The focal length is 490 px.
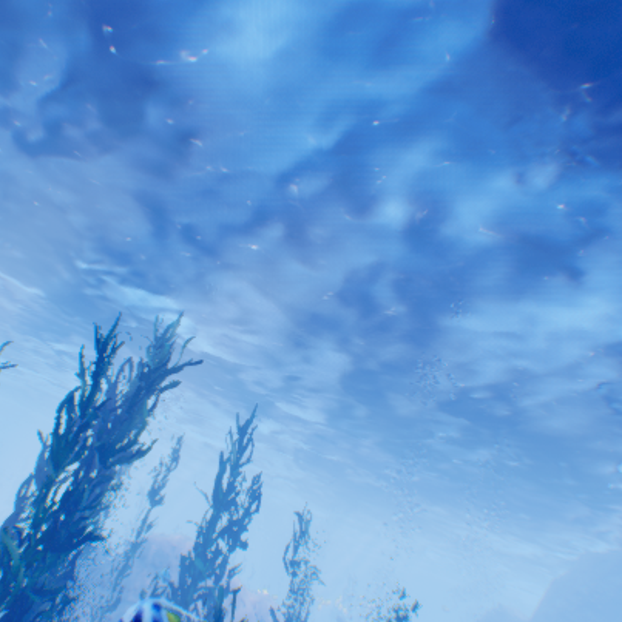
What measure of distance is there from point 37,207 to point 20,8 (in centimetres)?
678

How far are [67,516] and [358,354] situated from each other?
36.6 feet

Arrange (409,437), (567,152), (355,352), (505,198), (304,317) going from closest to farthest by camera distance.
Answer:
(567,152) < (505,198) < (304,317) < (355,352) < (409,437)

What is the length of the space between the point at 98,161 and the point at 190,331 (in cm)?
857

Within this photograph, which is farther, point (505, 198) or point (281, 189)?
point (281, 189)

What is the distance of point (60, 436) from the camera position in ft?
20.4

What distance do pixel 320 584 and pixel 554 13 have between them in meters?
61.9

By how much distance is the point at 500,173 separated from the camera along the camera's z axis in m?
8.95

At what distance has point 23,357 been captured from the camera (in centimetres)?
3232

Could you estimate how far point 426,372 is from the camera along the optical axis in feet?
52.8

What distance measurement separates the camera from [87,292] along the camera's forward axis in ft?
61.6

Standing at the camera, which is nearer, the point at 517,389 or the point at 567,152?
the point at 567,152

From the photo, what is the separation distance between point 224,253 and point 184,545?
1569 cm

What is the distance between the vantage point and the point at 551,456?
62.2 ft

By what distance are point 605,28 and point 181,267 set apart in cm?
1123

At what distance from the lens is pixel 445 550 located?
1890 inches

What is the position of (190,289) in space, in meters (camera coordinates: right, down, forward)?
(-3.98, -0.67, 15.93)

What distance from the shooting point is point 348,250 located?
39.0 ft

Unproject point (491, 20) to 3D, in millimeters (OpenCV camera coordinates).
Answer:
(2245, -3653, 7004)

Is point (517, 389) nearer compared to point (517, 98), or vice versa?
point (517, 98)

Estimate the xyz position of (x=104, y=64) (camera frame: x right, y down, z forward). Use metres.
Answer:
(-3.83, -4.49, 9.18)

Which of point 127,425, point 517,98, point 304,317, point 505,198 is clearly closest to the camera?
point 127,425

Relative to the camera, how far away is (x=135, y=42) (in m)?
8.62
